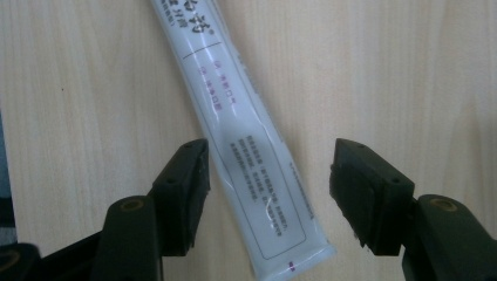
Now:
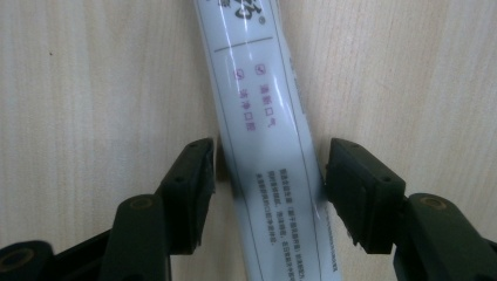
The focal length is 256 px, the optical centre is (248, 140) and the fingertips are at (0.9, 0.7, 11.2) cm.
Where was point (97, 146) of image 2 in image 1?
[106, 155]
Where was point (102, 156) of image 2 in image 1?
[110, 162]
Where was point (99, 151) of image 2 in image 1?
[107, 159]
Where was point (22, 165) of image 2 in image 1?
[46, 182]
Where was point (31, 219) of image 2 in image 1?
[56, 228]
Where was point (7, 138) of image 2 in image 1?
[32, 162]
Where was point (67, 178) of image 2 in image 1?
[83, 186]
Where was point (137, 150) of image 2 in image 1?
[137, 151]
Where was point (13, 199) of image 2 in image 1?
[41, 213]
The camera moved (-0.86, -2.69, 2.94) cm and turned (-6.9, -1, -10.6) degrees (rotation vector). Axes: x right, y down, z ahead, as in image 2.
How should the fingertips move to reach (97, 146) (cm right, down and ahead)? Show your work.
Match in image 1: (106, 155)
Lens distortion: small
Corrected for the turn = (106, 155) rotated by (6.9, 1, 10.6) degrees = (113, 98)
Parallax in y = 98 - 146 = -48 px
Pixels from centre = 98 - 140 = -42 px
Depth = (focal length · move down - pixels from centre · move ahead) / parallax = (256 · (-2.69) - (-42) · 2.94) / (-48) = (-688.64 - (-123.48)) / (-48) = -565.16 / (-48) = 11.8 cm
Right of the camera = (x - centre x) · depth / focal length = (97 - 248) · 11.8 / 256 = -7.0 cm
Down from the camera = (y - centre y) · depth / focal length = (146 - 140) · 11.8 / 256 = 0.3 cm
Offset = (right, down, depth) - fingertips = (-7.0, 0.3, 11.8) - (0.9, 0.7, 11.2) = (-7.9, -0.4, 0.6) cm
Between the fingers? no
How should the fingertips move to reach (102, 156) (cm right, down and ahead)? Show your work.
Match in image 1: (110, 162)
Lens distortion: small
Corrected for the turn = (110, 162) rotated by (6.9, 1, 10.6) degrees = (116, 106)
Parallax in y = 106 - 156 = -50 px
Pixels from centre = 106 - 140 = -34 px
Depth = (focal length · move down - pixels from centre · move ahead) / parallax = (256 · (-2.69) - (-34) · 2.94) / (-50) = (-688.64 - (-99.96)) / (-50) = -588.68 / (-50) = 11.8 cm
Right of the camera = (x - centre x) · depth / focal length = (102 - 248) · 11.8 / 256 = -6.7 cm
Down from the camera = (y - centre y) · depth / focal length = (156 - 140) · 11.8 / 256 = 0.7 cm
Offset = (right, down, depth) - fingertips = (-6.7, 0.7, 11.8) - (0.9, 0.7, 11.2) = (-7.6, 0.0, 0.6) cm
Between the fingers? no
